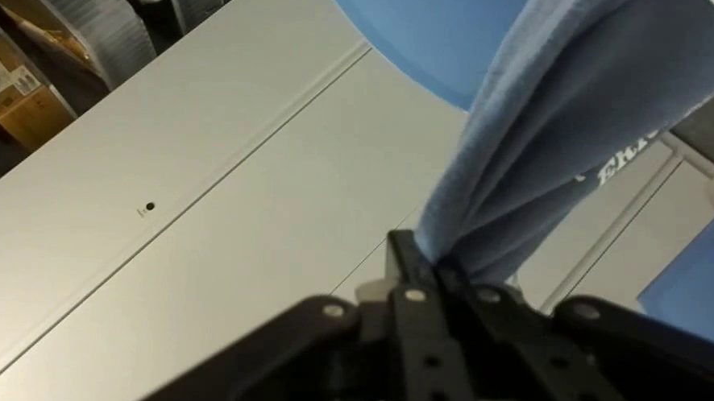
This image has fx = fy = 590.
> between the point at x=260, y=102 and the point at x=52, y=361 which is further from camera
point at x=260, y=102
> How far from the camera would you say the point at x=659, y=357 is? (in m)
0.11
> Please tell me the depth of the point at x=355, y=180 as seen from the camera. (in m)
1.56
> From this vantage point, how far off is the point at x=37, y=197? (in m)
1.47
